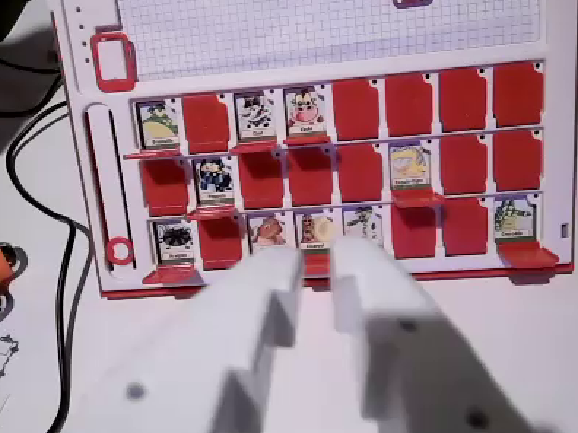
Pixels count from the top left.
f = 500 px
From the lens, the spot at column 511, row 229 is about 32.2 cm away.
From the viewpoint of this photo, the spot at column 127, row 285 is 33.9 cm away.
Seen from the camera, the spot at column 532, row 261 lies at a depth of 31.7 cm.
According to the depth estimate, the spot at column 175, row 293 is 34.5 cm from the camera.
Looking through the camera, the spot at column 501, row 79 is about 29.9 cm away.
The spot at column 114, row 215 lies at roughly 32.8 cm from the camera.
